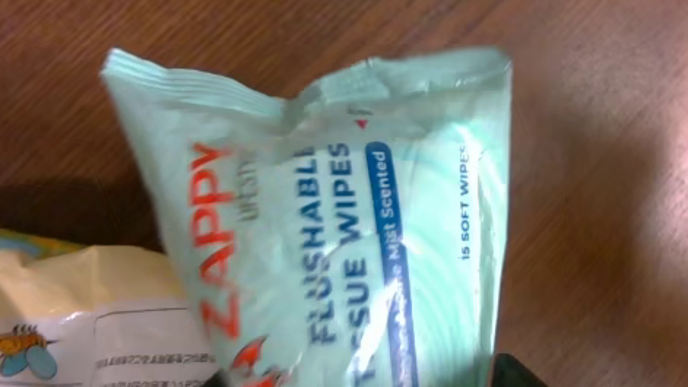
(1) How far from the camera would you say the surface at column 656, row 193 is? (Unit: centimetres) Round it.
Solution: about 19 centimetres
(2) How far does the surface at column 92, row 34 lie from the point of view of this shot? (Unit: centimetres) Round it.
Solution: about 15 centimetres
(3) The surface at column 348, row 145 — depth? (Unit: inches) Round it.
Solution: about 3 inches
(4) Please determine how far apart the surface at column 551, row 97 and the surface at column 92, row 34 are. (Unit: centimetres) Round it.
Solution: about 16 centimetres
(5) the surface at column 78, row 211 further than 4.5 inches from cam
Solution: yes
